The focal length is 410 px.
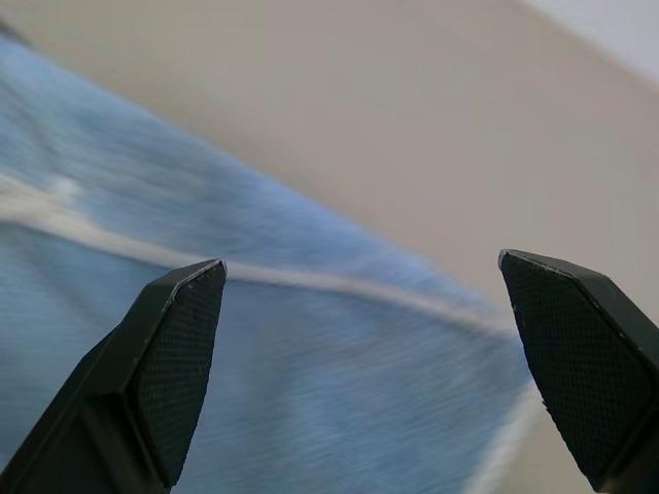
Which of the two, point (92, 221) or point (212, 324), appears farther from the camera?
point (92, 221)

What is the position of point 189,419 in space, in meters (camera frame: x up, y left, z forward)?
(-0.034, 0.026, 0.078)

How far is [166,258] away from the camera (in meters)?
0.163

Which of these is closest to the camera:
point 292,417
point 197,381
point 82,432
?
point 82,432

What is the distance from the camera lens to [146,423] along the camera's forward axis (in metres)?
0.061

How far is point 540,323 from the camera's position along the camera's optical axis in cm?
8.6

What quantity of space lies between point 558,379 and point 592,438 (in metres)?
0.012

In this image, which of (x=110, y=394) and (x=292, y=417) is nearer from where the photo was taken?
(x=110, y=394)

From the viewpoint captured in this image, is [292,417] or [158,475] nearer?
[158,475]

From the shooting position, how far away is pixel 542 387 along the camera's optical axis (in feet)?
0.279

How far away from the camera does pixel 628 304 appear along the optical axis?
6.9 centimetres

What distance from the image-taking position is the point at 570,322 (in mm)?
74

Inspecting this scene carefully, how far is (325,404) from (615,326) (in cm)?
10.1

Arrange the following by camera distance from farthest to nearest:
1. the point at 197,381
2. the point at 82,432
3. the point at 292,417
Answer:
the point at 292,417 → the point at 197,381 → the point at 82,432

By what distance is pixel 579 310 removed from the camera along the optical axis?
2.83 inches

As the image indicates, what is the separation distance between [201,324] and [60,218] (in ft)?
0.379

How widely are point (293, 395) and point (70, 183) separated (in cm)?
13.1

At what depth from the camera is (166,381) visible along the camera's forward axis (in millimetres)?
68

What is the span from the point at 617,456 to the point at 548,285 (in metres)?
0.032

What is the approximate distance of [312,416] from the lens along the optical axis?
0.140 meters

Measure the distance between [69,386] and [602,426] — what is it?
0.085m

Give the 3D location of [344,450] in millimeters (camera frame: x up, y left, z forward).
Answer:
(-69, -7, 136)

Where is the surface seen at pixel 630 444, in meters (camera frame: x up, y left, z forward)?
(-0.030, -0.047, 0.062)
